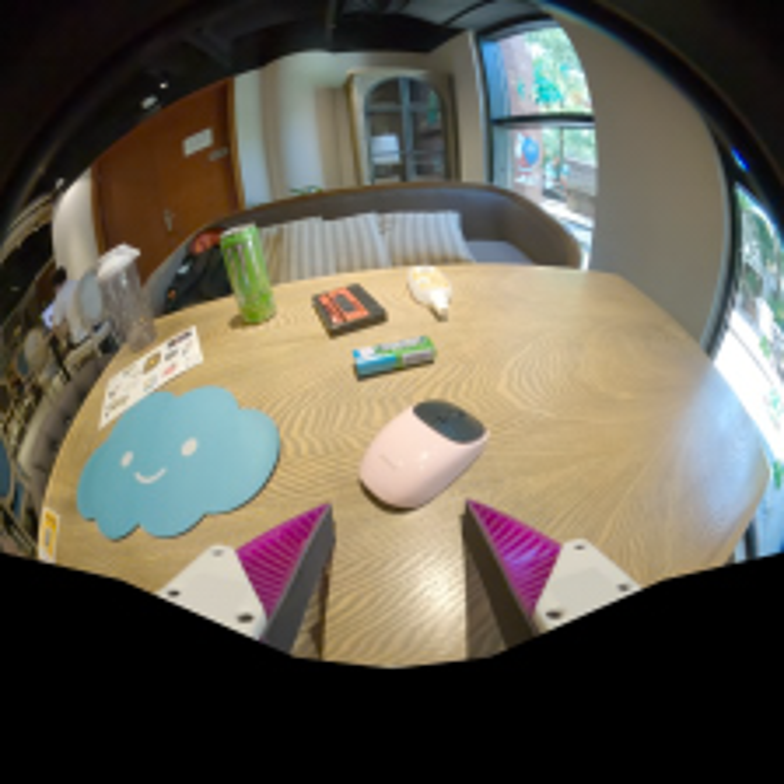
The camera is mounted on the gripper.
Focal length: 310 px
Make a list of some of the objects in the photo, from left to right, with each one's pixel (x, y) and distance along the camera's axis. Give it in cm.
blue cloud-shaped mat: [169, 463], 23.8 cm
white sticker sheet: [176, 355], 39.2 cm
green can: [239, 250], 34.7 cm
striped pillow: [271, 239], 119.4 cm
striped pillow: [302, 243], 108.8 cm
black and red box: [341, 309], 39.8 cm
striped pillow: [355, 243], 109.4 cm
pink computer mouse: [411, 460], 19.9 cm
striped pillow: [411, 239], 109.1 cm
green toothpaste box: [414, 351], 30.8 cm
white plastic bottle: [428, 281], 43.3 cm
grey sofa: [498, 225], 125.8 cm

